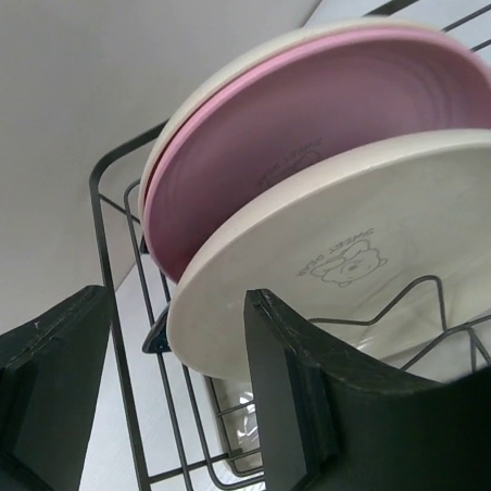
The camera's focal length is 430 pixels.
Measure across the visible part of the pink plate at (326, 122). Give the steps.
Real size ≈ 16.3 cm
Edge pixels: (138, 202), (463, 46)
Size in pixels = √((463 - 138)² + (202 - 46)²) = 361 px
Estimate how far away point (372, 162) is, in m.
0.14
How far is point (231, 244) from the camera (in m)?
0.16
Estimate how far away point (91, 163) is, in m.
0.35
